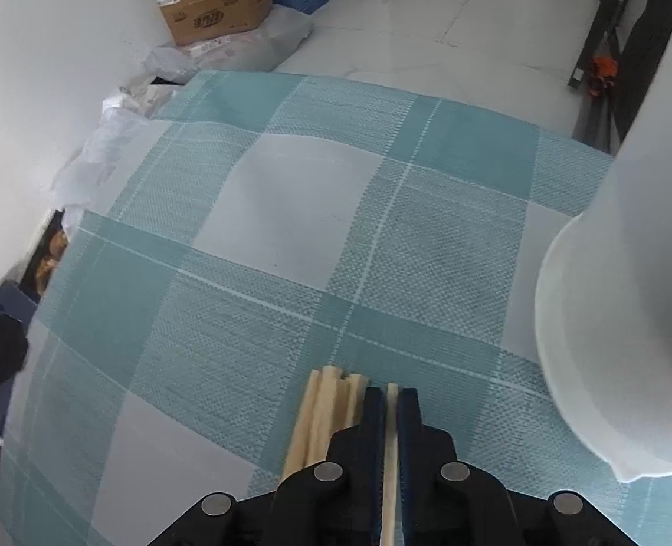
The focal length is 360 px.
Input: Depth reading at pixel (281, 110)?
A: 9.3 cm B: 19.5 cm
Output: B
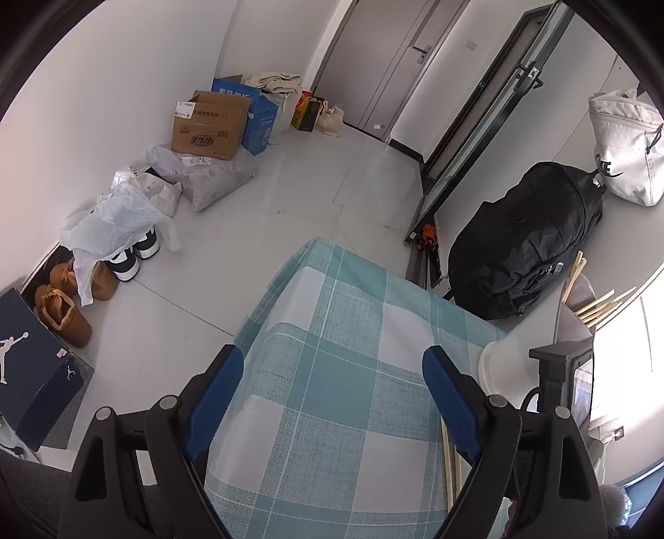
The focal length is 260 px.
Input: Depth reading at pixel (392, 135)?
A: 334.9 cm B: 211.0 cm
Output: B
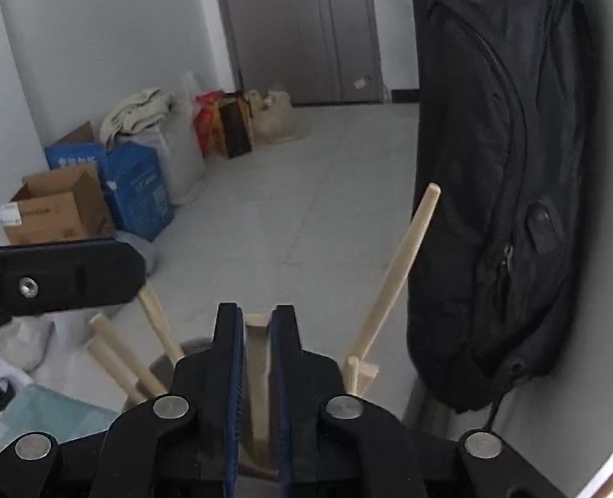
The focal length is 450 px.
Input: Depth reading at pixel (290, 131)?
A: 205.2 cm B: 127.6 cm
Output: A
